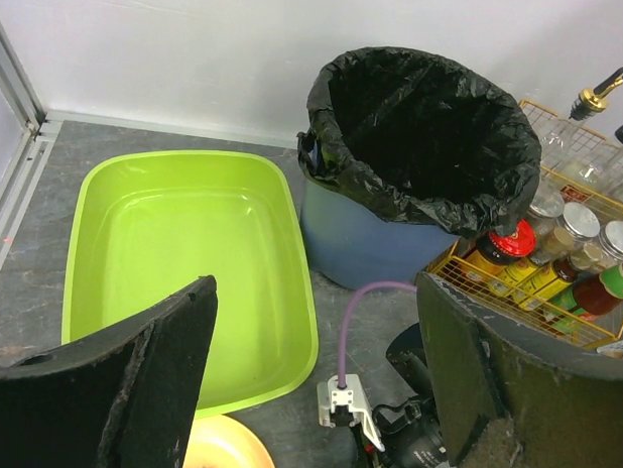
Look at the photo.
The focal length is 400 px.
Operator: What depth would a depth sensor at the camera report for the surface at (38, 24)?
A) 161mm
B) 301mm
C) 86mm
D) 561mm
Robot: D)
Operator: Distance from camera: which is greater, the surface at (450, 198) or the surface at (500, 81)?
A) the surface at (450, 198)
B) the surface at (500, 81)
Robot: B)
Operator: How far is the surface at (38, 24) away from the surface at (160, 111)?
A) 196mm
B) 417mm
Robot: A)
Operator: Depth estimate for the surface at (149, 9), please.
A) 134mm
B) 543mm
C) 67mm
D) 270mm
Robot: B)
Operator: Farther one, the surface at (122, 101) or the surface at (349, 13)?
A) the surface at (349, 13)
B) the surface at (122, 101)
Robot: B)
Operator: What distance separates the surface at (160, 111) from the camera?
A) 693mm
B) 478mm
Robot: A)
